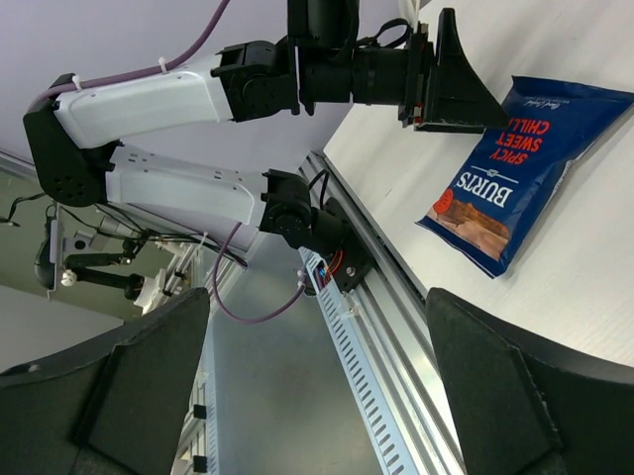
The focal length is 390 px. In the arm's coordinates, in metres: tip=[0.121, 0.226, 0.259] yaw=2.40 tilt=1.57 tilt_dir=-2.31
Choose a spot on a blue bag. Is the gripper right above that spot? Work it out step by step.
Blue bag: pixel (516, 168)
Spot straight below the gripper: (599, 410)
Error right in the image ≈ 0.030 m (measured in the arm's xy plane; from this camera angle, the point appears left of the landing spot)
Error up in the image ≈ 0.207 m
Image right, in the arm's axes = (cos(yaw), sin(yaw)) = (cos(2.40), sin(2.40)) = (-0.737, 0.675)
Image up, in the arm's axes = (-sin(yaw), cos(yaw)) = (-0.675, -0.737)
Move = error right * image right + error up * image up = 0.030 * (-0.737, 0.675) + 0.207 * (-0.675, -0.737) = (-0.162, -0.132) m
New position = tip + move = (0.121, 0.226) + (-0.162, -0.132) = (-0.041, 0.094) m
Distance to move = sqrt((-0.162)^2 + (-0.132)^2) = 0.209 m
Lined up (within 0.02 m)? 0.209 >= 0.02, so no
